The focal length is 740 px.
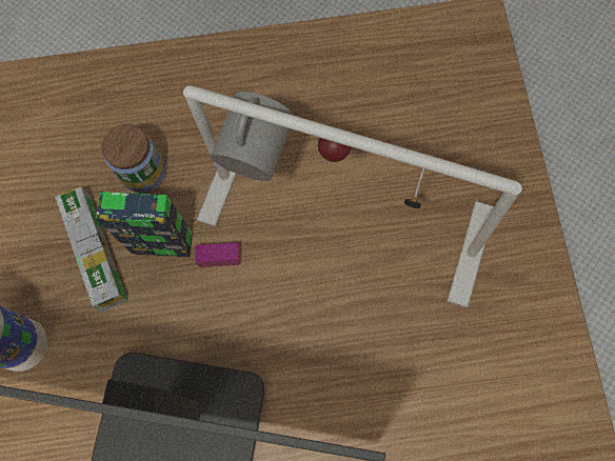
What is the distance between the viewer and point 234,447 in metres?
1.030

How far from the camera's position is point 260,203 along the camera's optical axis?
3.741 ft

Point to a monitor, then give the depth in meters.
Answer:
(167, 445), 1.035 meters

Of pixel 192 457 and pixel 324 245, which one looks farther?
pixel 324 245

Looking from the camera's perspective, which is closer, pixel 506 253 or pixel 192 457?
pixel 192 457

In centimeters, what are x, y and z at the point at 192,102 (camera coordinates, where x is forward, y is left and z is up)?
(88.5, 13.9, 15.4)

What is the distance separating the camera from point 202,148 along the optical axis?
1171mm

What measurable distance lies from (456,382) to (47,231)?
2.139 feet

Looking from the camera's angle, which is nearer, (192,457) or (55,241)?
(192,457)

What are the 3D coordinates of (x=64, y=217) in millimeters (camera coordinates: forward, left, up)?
(1098, 360, 20)

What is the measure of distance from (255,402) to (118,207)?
1.089ft

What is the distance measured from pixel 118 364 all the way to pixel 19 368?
13.9cm

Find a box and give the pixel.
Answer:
[217,255]

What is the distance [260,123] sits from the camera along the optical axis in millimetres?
910

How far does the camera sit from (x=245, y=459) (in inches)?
40.36

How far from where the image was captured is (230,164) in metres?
0.943

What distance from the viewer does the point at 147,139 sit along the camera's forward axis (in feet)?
3.491

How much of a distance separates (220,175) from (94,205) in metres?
0.207

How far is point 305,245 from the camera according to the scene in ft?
3.669
